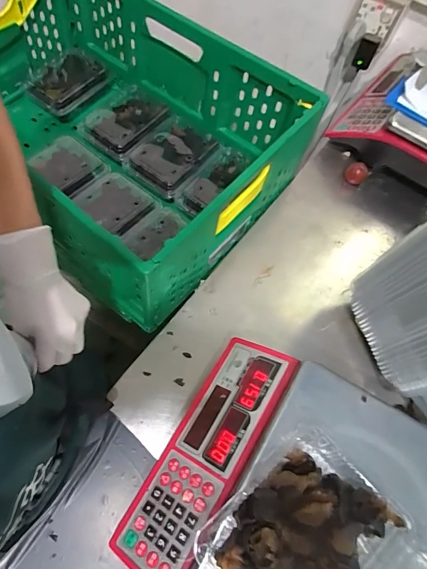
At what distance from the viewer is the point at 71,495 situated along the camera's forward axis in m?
0.42

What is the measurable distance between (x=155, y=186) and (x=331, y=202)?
12.21 inches

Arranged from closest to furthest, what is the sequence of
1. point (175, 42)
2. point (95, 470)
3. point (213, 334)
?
point (95, 470) → point (213, 334) → point (175, 42)

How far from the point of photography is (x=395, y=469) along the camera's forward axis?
40.0 centimetres

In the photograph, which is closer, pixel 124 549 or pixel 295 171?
pixel 124 549

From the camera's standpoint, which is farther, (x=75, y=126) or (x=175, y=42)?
(x=75, y=126)

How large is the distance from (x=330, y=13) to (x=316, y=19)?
32 mm

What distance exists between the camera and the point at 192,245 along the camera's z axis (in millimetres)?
465

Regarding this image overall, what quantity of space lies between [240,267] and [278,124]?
253 mm

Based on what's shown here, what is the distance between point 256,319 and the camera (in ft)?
1.86

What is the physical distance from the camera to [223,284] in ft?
1.91

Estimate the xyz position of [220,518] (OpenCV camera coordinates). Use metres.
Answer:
(0.005, 0.232, 0.354)

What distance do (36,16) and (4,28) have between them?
79 mm

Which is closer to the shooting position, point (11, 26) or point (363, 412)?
point (363, 412)

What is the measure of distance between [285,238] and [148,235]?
22.6cm

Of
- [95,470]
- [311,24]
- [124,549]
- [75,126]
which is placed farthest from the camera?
[311,24]

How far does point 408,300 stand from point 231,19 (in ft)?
2.81

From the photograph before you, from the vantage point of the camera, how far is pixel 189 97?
71.3 centimetres

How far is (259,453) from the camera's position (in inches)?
15.30

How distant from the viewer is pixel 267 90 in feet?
2.02

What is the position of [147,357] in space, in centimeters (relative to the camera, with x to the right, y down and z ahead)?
(-9.8, 10.7, 51.5)

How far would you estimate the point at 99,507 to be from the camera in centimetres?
42.0

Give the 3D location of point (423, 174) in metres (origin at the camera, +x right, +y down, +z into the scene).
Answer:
(0.335, -0.177, 0.668)
